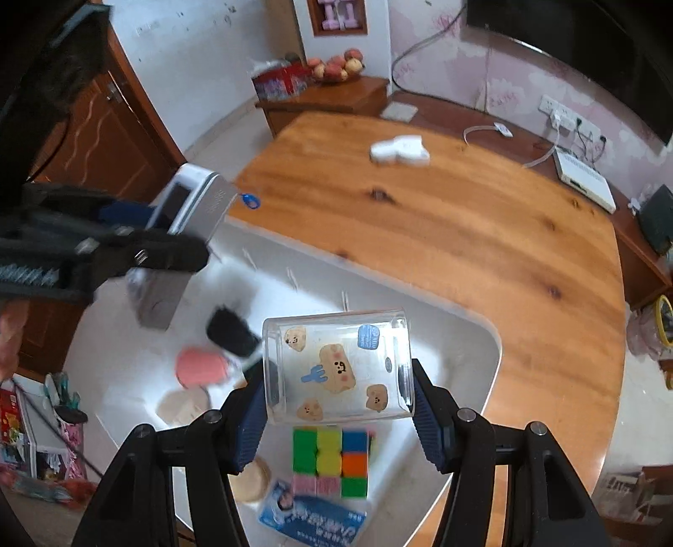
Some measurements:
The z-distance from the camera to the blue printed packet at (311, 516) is 5.8 inches.
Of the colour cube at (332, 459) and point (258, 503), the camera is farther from point (258, 503).
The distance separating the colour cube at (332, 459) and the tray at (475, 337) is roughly 5.1 inches.
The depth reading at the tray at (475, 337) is 6.4 inches.
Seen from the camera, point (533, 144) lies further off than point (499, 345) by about 24.1 inches.
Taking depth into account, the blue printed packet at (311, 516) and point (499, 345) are 7.4 inches apart.
